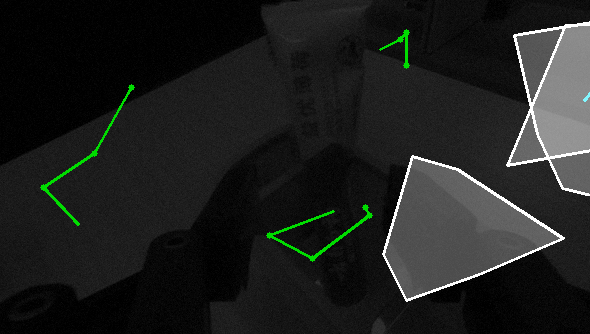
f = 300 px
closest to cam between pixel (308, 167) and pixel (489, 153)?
pixel (308, 167)
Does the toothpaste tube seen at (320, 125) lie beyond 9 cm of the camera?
yes
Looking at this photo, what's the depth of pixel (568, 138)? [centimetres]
30.4
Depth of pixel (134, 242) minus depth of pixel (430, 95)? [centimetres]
-9.2
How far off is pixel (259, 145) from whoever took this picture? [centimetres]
19.0
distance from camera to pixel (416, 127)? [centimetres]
34.4
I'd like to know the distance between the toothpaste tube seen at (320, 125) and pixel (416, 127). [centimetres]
24.1
